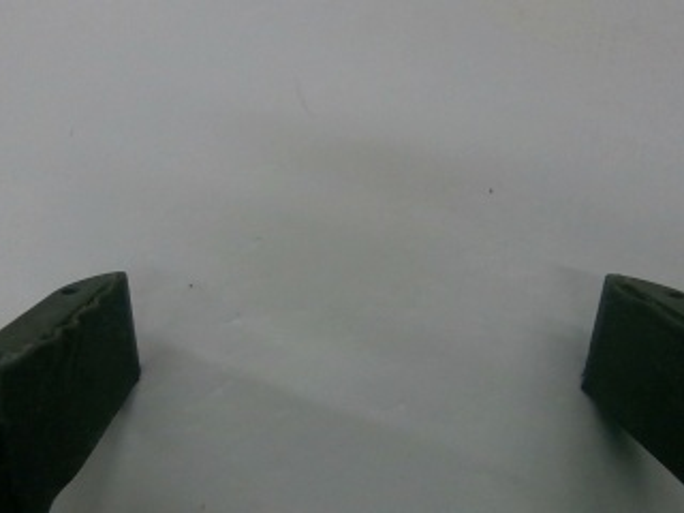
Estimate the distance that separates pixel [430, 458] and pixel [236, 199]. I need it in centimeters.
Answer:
8.6 cm
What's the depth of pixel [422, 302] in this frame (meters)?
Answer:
0.128 m
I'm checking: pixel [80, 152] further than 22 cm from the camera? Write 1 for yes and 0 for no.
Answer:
0
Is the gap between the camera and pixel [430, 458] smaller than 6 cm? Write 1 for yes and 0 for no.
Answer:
0
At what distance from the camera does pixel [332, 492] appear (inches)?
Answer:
4.5 in
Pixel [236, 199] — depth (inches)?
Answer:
5.1 in
